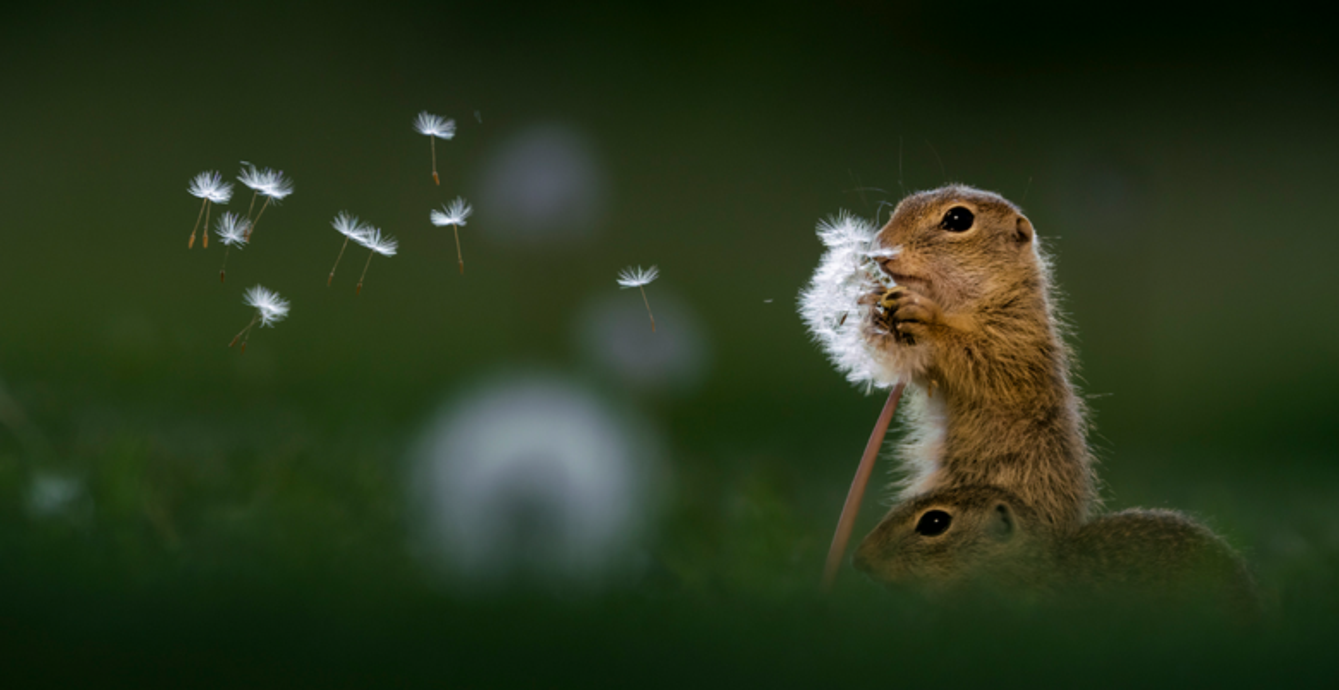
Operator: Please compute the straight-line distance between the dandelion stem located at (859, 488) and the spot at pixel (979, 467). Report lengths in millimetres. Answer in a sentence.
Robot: distance from the dandelion stem located at (859, 488) to the spot at pixel (979, 467) is roughly 56 mm
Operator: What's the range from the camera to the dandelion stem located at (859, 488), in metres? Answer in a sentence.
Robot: Along the camera's viewing axis, the dandelion stem located at (859, 488) is 0.301 m out.
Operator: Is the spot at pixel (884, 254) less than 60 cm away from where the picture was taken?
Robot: Yes.
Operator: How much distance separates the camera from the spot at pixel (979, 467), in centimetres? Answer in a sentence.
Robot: The spot at pixel (979, 467) is at a depth of 33.9 cm.
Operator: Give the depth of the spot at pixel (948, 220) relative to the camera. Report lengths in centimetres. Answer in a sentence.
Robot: The spot at pixel (948, 220) has a depth from the camera of 36.2 cm.
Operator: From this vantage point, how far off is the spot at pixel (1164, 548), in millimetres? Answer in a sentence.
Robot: From the lens, the spot at pixel (1164, 548) is about 310 mm away.
